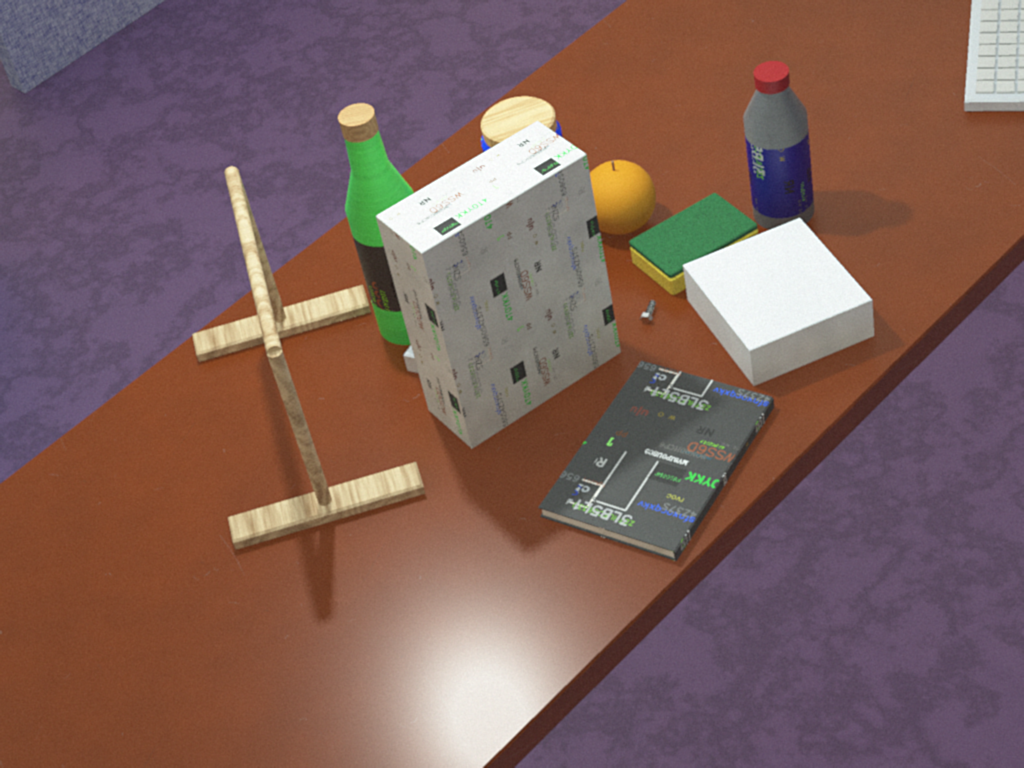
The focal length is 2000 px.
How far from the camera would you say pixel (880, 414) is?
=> 9 feet
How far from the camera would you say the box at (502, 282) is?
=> 5 feet
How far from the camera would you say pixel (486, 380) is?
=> 5 feet
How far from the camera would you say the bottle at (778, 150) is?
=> 6 feet
